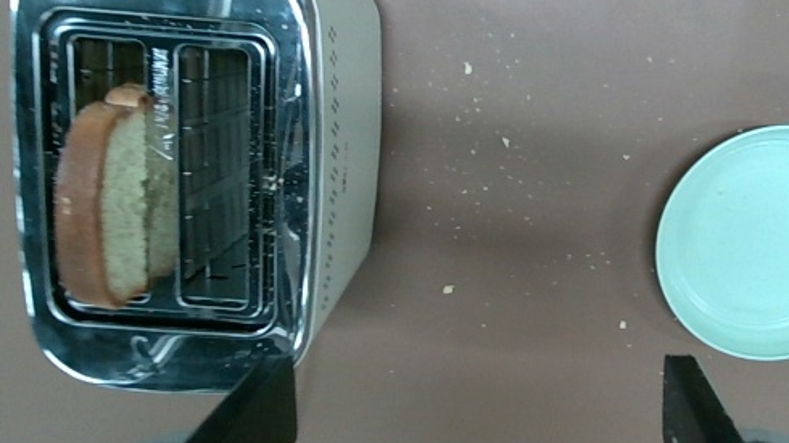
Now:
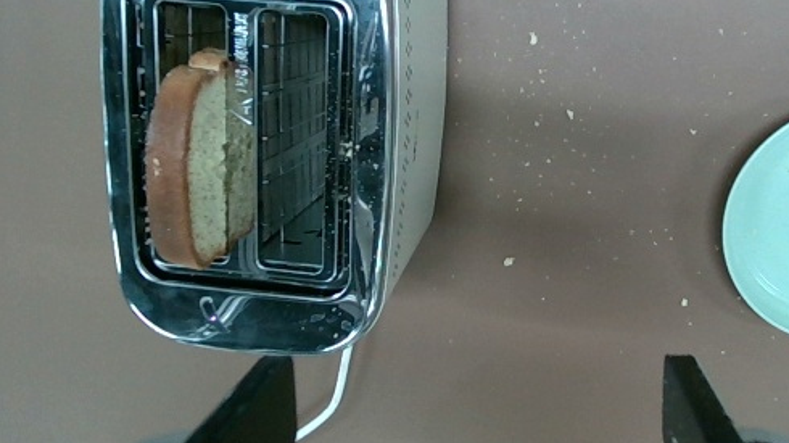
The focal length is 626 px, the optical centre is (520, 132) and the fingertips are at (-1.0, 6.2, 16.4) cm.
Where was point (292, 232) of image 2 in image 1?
[219, 267]
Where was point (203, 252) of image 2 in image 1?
[119, 291]
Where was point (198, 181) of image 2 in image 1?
[113, 219]
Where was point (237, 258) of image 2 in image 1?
[158, 296]
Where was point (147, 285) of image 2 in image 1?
[61, 328]
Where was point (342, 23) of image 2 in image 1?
[263, 58]
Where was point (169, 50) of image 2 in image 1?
[88, 86]
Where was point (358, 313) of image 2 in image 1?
[286, 347]
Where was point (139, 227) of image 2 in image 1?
[52, 268]
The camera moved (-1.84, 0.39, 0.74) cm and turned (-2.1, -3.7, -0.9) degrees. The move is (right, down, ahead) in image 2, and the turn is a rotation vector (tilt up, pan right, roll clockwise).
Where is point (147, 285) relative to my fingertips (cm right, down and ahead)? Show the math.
Same point in image 1: (61, 328)
Lens distortion: small
Corrected for the turn = (61, 328) rotated by (2.1, 3.7, 0.9) degrees = (122, 289)
Shift in x = 122 - 147 = -25 px
Pixels from centre = 122 - 520 = -398 px
Depth = (focal length * move right - pixels from centre * move ahead) / shift = (626 * (-1.84) - (-398) * 0.74) / (-25) = (-1151.84 - (-294.52)) / (-25) = -857.32 / (-25) = 34.3 cm
Right of the camera: about -20.7 cm
Down from the camera: about 8.5 cm
From the fingertips = (right, down, depth) - fingertips = (-20.7, 8.5, 34.3) - (-1.0, 6.2, 16.4) = (-19.7, 2.3, 17.9) cm
Would closing now pinch that exact spot? no
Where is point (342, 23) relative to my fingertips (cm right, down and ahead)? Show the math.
Same point in image 1: (263, 58)
Lens distortion: small
Corrected for the turn = (263, 58) rotated by (2.1, 3.7, 0.9) degrees = (309, 33)
Shift in x = 309 - 342 = -33 px
Pixels from centre = 309 - 520 = -211 px
Depth = (focal length * move right - pixels from centre * move ahead) / shift = (626 * (-1.84) - (-211) * 0.74) / (-33) = (-1151.84 - (-156.14)) / (-33) = -995.7 / (-33) = 30.2 cm
Right of the camera = (x - centre x) * depth / focal length = (342 - 520) * 30.2 / 626 = -8.6 cm
Down from the camera = (y - centre y) * depth / focal length = (23 - 132) * 30.2 / 626 = -5.3 cm
From the fingertips = (right, down, depth) - fingertips = (-8.6, -5.3, 30.2) - (-1.0, 6.2, 16.4) = (-7.6, -11.5, 13.8) cm
Would closing now pinch that exact spot? no
